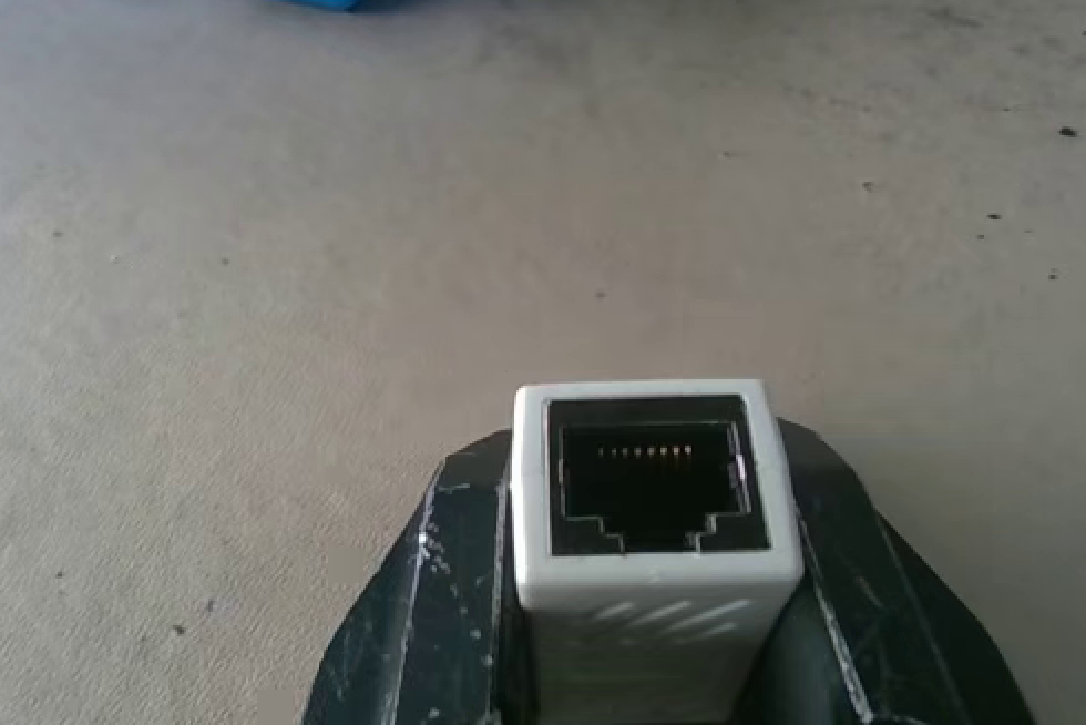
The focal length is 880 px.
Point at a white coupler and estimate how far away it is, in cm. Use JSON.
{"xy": [659, 599], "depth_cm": 6.5}
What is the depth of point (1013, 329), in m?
0.11
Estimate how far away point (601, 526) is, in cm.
6.7
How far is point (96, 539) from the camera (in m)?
0.10
